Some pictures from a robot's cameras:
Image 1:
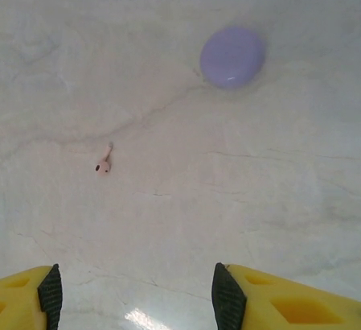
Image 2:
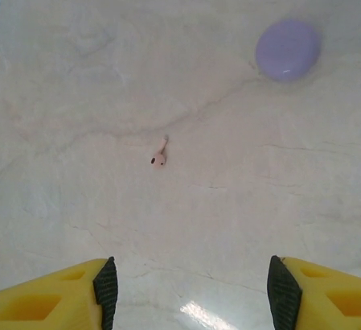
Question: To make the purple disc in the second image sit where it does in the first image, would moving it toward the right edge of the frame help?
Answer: no

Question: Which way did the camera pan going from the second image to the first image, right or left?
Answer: right

